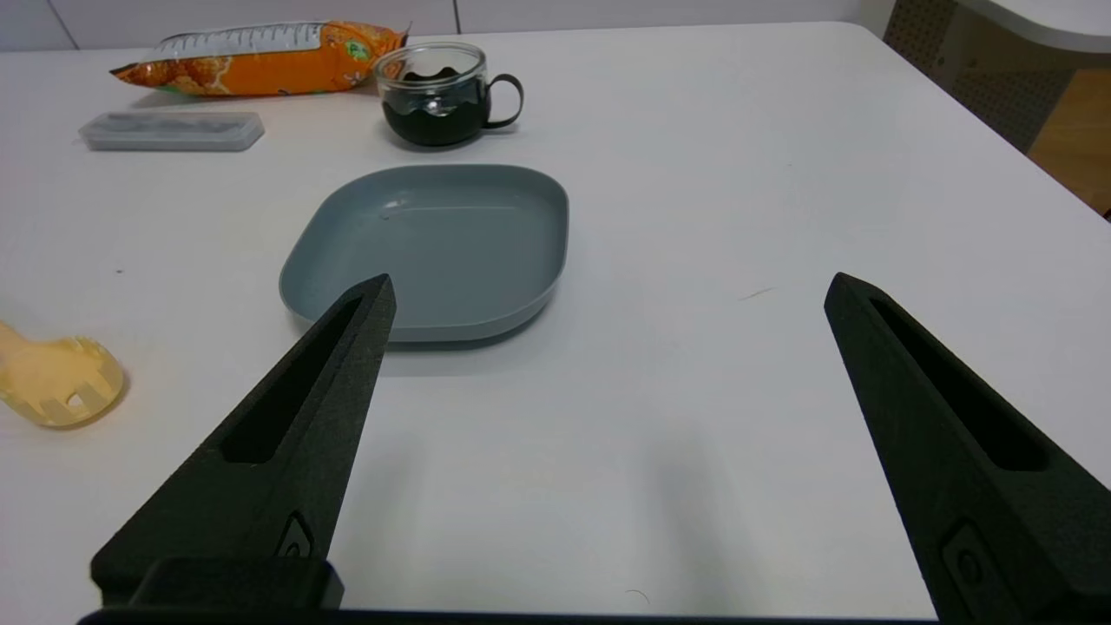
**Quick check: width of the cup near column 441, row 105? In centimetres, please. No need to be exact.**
9 cm

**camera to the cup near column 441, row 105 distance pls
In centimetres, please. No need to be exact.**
36 cm

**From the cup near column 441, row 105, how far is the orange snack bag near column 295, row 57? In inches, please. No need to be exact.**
7 in

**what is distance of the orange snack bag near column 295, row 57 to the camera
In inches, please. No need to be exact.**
18 in

